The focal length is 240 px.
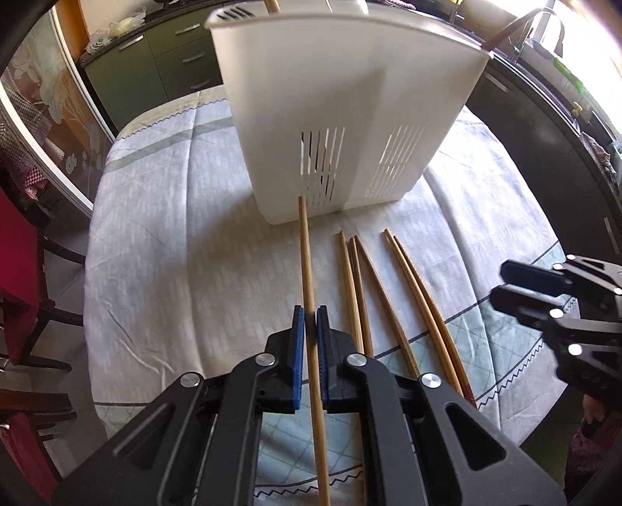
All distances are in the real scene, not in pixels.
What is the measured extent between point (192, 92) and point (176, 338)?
1.712 meters

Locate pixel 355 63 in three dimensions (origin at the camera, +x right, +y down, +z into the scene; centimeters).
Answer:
(1.9, -8.0, 7.5)

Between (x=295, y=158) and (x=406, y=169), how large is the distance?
0.290 feet

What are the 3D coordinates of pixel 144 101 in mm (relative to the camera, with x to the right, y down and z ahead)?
(-1055, -983, 1021)

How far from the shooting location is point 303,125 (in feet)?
0.346

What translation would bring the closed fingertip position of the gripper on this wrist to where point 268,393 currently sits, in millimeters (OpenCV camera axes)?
(-13, 10, -63)

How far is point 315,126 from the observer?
10.8cm

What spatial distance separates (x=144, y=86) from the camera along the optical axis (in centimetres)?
92.8

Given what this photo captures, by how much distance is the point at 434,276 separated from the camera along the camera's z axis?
0.188 metres

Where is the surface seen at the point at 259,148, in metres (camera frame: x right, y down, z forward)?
(-0.026, -0.055, 0.114)

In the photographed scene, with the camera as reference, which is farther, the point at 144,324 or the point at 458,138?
the point at 458,138

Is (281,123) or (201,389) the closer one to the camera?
(201,389)

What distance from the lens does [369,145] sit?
12.9 cm

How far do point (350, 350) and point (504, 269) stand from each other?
132 millimetres

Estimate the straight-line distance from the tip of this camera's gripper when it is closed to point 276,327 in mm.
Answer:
49

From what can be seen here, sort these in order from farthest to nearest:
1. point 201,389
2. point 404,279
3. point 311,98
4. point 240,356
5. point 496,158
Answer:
point 496,158
point 404,279
point 240,356
point 311,98
point 201,389

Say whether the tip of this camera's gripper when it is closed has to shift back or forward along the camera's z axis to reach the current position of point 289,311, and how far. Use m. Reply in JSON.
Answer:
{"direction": "forward", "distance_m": 0.043}

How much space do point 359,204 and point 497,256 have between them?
0.164 metres

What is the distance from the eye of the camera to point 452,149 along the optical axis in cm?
25.2

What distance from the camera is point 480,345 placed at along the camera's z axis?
0.541ft

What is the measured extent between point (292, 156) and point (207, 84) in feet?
5.574

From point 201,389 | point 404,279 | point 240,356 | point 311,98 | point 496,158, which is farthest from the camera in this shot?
point 496,158

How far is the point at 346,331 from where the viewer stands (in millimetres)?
170

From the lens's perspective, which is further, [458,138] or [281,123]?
[458,138]

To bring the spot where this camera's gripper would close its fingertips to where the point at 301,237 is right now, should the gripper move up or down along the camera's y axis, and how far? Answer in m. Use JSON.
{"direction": "up", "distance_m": 0.045}

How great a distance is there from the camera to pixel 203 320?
0.168m

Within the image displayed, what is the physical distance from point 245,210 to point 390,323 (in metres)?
0.154
